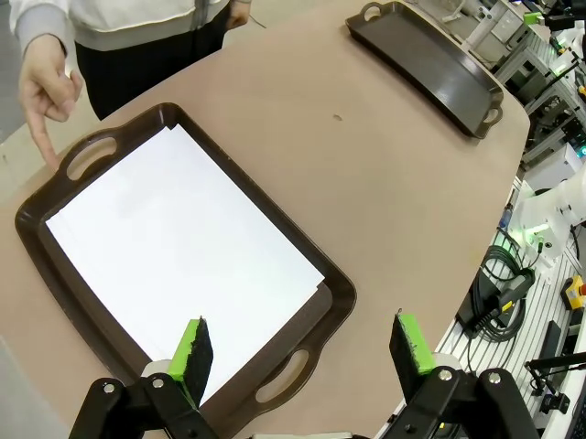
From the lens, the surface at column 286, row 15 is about 199 centimetres away.
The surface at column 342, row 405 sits 38 centimetres from the camera.
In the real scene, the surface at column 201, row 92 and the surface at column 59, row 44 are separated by 24 centimetres, point to point.
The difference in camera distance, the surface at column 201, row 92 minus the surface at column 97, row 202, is 10 centimetres.
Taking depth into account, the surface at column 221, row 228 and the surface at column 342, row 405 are 28 centimetres apart.
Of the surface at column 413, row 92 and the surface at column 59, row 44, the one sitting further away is the surface at column 413, row 92.
